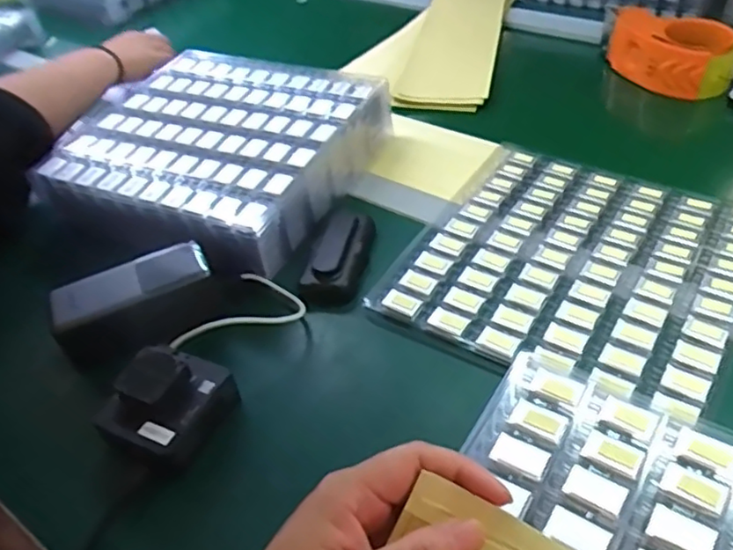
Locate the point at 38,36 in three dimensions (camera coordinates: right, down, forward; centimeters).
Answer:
(-57.2, -41.6, 111.4)

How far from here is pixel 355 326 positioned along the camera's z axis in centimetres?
51.6

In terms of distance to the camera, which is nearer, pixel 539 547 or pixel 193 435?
pixel 539 547

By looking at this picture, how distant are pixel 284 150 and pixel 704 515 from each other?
0.444m

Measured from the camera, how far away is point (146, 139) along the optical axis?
0.637m

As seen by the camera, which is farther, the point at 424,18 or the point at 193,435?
the point at 424,18

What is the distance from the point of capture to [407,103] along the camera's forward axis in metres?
0.764

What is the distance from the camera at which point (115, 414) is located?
457 mm

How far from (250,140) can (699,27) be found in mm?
533

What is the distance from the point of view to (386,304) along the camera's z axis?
1.721 ft

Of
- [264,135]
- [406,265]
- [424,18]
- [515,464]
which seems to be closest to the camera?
[515,464]

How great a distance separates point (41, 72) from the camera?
73.3 cm

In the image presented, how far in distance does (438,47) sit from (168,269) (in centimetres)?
52.1

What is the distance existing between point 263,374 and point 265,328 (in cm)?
3.9

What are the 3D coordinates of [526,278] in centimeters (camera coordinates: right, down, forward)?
(13.3, 0.3, 52.8)

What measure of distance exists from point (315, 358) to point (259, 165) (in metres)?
0.198

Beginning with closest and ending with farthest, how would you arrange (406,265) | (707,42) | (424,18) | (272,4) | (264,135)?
(406,265), (264,135), (707,42), (424,18), (272,4)

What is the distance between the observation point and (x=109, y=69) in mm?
798

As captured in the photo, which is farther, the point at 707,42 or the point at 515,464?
the point at 707,42

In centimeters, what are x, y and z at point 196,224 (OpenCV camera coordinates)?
(-14.7, -4.3, 55.1)

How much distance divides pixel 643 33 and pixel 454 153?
10.35 inches

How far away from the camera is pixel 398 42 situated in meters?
0.915

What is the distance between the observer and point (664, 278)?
0.511m
